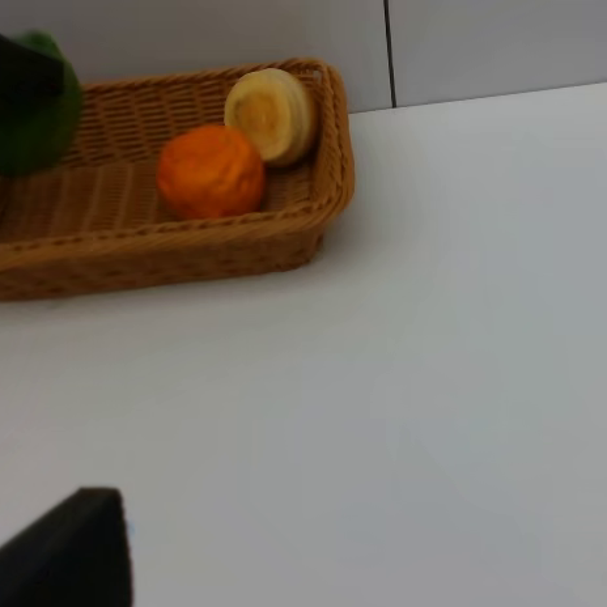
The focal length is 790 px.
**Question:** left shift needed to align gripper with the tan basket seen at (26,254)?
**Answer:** Yes.

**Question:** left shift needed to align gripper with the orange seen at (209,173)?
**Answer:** Yes.

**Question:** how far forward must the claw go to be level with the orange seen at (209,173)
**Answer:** 42.6 cm.

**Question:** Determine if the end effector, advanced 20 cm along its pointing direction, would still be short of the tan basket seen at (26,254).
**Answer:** Yes.

